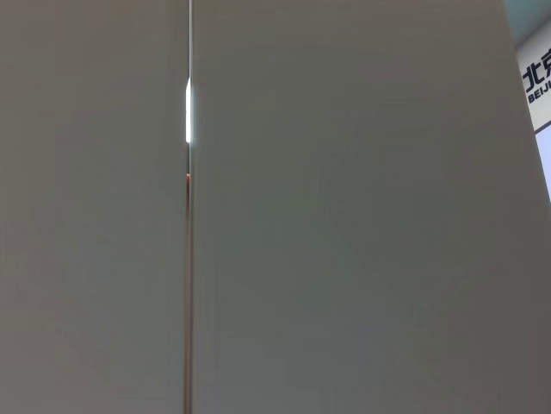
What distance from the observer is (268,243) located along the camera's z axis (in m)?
0.497

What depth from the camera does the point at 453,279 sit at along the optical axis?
546 mm

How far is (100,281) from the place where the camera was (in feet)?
1.459

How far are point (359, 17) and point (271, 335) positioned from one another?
1.234 feet

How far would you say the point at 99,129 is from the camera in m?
0.483

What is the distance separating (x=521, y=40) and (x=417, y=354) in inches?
349.38

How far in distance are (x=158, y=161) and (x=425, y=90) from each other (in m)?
0.318

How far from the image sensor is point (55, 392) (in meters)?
0.411

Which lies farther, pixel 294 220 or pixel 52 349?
pixel 294 220

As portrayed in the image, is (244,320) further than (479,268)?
No

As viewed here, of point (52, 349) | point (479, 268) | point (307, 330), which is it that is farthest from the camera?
point (479, 268)

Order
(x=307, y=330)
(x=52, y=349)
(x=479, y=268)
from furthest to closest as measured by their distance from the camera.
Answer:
(x=479, y=268), (x=307, y=330), (x=52, y=349)

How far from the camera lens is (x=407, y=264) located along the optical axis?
535mm

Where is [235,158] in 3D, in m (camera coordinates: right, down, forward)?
(-0.045, -0.049, 0.513)

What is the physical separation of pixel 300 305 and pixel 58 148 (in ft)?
0.855

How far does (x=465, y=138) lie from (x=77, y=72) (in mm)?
419

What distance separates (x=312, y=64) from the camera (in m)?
0.570

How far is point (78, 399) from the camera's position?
1.359 feet

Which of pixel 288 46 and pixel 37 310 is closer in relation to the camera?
pixel 37 310

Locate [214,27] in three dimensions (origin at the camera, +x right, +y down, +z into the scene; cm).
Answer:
(-7.0, -18.9, 54.9)

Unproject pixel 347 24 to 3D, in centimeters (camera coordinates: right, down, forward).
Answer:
(7.5, -21.0, 60.0)

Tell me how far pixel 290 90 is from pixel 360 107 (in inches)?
3.17

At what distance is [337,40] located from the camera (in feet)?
1.934
